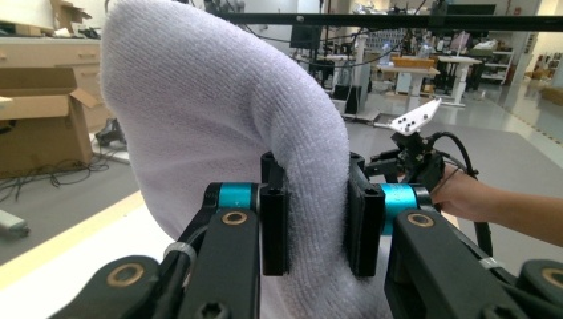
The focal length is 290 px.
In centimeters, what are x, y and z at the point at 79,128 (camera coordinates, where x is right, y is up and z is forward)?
(-138.2, 21.3, 194.9)

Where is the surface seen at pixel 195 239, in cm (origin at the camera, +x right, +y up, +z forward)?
(-2.1, -2.0, 7.1)

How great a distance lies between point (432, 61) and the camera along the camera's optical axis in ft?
9.864

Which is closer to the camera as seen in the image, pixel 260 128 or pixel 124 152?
pixel 260 128

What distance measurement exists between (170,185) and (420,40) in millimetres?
4315

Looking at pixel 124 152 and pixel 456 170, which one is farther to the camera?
pixel 124 152

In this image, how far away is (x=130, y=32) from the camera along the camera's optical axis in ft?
0.300

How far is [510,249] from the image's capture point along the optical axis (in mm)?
1296

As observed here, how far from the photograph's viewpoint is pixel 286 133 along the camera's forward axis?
8.5 cm

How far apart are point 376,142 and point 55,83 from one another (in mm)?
2653

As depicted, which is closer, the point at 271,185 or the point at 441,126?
the point at 271,185

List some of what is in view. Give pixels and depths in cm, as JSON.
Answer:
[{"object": "thick white cloth", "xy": [226, 133], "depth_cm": 10.5}]

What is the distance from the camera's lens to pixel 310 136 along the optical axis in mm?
84

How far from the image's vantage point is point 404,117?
1.336 feet

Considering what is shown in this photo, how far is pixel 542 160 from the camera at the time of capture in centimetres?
268.0

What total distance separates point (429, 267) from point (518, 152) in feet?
11.976

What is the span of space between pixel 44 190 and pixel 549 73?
6.827m

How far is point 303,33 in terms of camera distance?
3528mm
